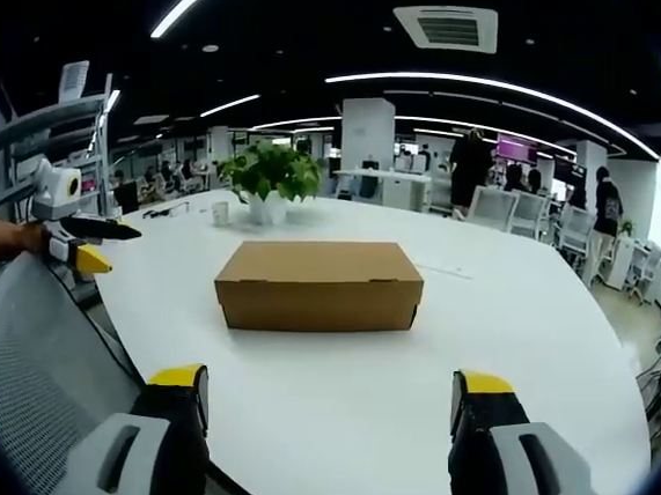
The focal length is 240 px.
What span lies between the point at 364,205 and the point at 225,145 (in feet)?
19.148

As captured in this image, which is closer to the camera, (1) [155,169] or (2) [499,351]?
(2) [499,351]

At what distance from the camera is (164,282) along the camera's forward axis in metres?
0.466

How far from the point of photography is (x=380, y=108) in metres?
5.022

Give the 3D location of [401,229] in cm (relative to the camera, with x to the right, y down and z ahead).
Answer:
(25.4, -6.5, 85.6)

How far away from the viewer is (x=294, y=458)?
0.550ft

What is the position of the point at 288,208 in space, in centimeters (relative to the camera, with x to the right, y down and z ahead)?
(-19.4, -18.1, 112.5)

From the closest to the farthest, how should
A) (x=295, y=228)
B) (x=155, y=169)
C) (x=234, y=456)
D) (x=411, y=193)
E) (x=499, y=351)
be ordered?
1. (x=234, y=456)
2. (x=499, y=351)
3. (x=295, y=228)
4. (x=411, y=193)
5. (x=155, y=169)

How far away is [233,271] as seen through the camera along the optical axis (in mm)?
341

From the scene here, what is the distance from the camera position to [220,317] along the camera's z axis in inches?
14.65

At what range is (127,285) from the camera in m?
0.440

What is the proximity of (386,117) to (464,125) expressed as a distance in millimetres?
2135

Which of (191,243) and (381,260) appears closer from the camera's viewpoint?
(381,260)

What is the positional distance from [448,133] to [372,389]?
6.622 meters

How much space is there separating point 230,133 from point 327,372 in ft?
22.426

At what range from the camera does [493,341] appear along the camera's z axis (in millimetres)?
312

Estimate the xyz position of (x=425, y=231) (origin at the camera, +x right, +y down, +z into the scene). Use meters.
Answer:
(0.347, -0.059, 0.851)

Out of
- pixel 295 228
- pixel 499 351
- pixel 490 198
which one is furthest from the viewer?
pixel 490 198

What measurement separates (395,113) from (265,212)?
234.28 inches

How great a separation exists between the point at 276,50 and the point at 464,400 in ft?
13.483

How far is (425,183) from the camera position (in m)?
3.216

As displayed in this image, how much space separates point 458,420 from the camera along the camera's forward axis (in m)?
0.069

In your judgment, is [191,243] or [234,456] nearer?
[234,456]
